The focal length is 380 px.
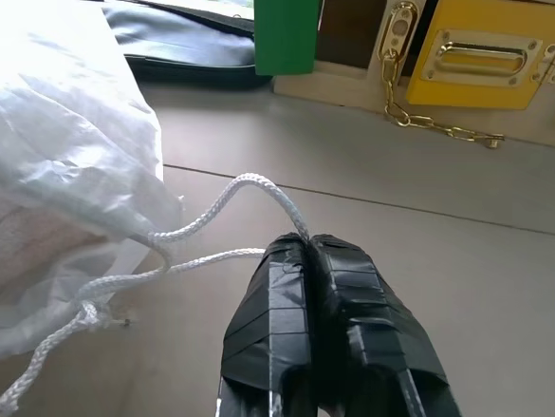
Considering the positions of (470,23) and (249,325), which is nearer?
(249,325)

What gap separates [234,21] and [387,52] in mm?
152

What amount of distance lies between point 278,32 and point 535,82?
22.0cm

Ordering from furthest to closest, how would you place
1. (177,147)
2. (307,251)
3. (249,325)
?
(177,147)
(307,251)
(249,325)

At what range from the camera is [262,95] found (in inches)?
13.34

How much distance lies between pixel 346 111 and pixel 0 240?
0.291 meters

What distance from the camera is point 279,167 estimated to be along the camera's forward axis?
0.856 ft

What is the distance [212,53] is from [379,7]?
0.466 feet

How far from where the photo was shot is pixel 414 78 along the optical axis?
1.001 feet

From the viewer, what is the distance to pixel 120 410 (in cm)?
13.1

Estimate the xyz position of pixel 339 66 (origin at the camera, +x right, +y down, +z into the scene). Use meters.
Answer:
(0.053, -0.123, 0.325)

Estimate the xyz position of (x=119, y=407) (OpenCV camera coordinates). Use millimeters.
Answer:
(-57, 72, 132)

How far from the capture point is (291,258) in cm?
7.9

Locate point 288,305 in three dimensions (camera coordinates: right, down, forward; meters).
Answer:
(0.002, 0.016, 0.064)

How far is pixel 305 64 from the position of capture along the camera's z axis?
0.298 m

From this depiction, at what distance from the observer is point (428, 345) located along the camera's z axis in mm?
61

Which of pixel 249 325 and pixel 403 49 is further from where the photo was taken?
pixel 403 49

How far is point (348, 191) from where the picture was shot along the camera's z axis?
251 mm

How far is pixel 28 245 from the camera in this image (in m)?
0.124

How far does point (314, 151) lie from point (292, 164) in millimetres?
28

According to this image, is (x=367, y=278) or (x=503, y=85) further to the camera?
(x=503, y=85)

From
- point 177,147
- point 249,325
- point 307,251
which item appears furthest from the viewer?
point 177,147
